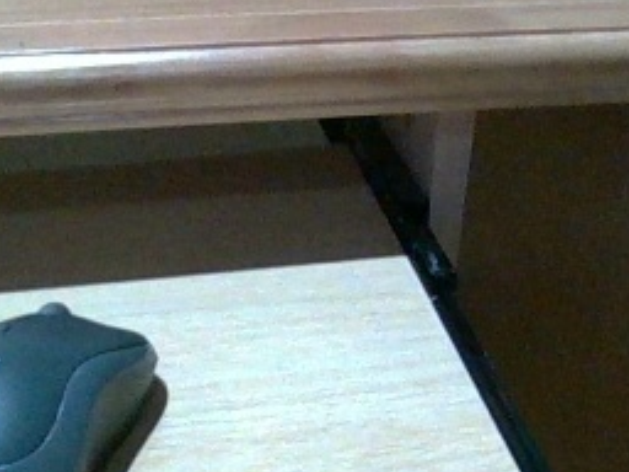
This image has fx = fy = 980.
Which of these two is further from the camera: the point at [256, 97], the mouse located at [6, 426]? The point at [256, 97].
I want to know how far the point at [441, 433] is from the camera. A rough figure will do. 26 cm.
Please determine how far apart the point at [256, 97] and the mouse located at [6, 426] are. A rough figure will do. 15 cm.
